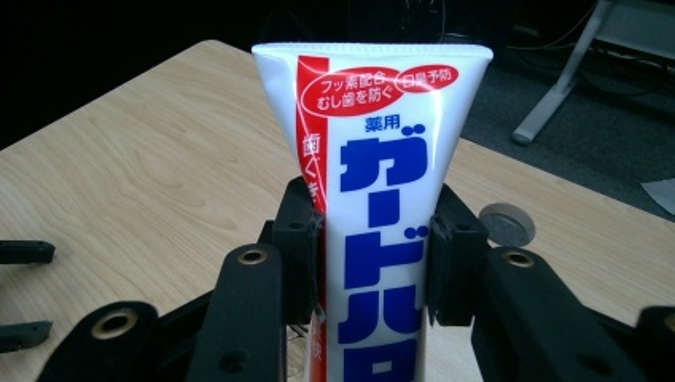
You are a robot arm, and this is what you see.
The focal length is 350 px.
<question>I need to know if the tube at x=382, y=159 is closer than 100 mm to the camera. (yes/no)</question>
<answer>Yes</answer>
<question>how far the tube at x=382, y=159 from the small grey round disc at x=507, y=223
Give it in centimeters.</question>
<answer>Roughly 29.1 cm.</answer>
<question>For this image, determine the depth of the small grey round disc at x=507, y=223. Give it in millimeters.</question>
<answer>Somewhere near 327 mm.</answer>
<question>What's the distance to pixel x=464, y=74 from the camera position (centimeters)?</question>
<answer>I'd estimate 7.8 cm.</answer>
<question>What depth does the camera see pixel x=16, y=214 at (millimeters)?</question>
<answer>Its depth is about 370 mm.</answer>
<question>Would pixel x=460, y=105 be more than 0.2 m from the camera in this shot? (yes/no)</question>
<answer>No</answer>
